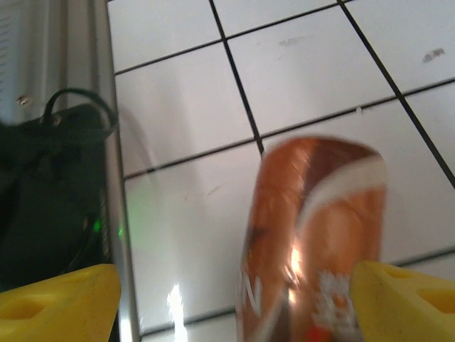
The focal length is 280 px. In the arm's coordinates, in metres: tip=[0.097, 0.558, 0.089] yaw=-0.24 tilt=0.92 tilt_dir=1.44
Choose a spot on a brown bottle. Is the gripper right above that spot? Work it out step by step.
Brown bottle: at (315, 222)
Where the gripper would land: (241, 284)
Gap right in the picture: about 0.031 m
Gap up in the picture: about 0.021 m
Picture right, in the arm's axes = (cos(yaw), sin(yaw)) = (cos(-0.24), sin(-0.24)) = (0.971, -0.238)
Picture up, in the arm's axes = (-sin(yaw), cos(yaw)) = (0.238, 0.971)
Move = gap right * picture right + gap up * picture up = 0.031 * (0.971, -0.238) + 0.021 * (0.238, 0.971) = (0.035, 0.013) m
Goal = tip + move = (0.097, 0.558) + (0.035, 0.013) = (0.132, 0.571) m
Length of the move = sqrt(0.035^2 + 0.013^2) = 0.037 m
Lined up (within 0.02 m)? 0.037 >= 0.02, so no
